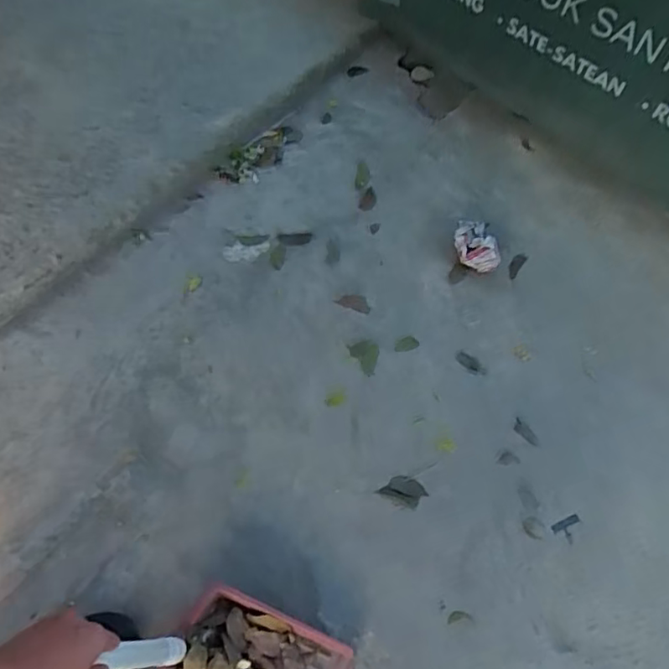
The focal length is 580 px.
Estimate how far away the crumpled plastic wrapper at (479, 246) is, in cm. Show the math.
Endpoints: (477, 221), (477, 272)
Actual span ≈ 11.5 cm
Apparent span = 272 − 221 = 51 px
Depth = focal length × actual span / apparent span = 580 × 11.5 / 51 = 130.8 cm
